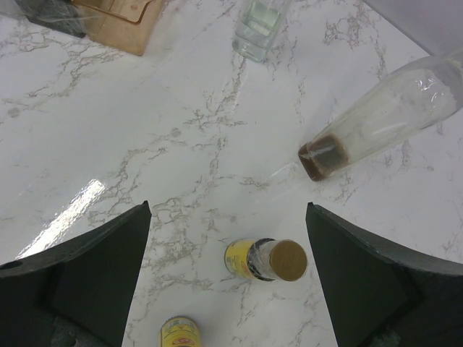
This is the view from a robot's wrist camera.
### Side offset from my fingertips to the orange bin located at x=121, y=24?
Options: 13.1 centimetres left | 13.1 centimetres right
13.1 centimetres left

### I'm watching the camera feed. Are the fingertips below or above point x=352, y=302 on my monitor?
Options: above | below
above

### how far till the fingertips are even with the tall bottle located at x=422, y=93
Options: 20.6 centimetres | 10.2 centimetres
10.2 centimetres

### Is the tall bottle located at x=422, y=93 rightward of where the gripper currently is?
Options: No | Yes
Yes

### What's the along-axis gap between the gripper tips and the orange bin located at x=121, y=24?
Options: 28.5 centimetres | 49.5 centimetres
28.5 centimetres

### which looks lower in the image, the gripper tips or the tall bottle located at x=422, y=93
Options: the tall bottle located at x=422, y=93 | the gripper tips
the gripper tips

